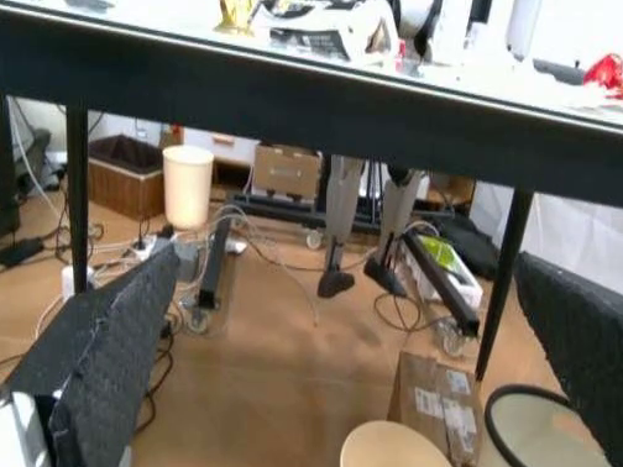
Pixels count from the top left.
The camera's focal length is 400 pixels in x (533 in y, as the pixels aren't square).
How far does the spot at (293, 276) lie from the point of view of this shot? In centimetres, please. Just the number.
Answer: 182
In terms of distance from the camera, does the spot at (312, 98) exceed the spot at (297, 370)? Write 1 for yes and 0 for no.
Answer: 0
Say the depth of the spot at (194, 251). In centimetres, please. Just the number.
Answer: 165
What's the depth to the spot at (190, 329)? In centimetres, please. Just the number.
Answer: 138
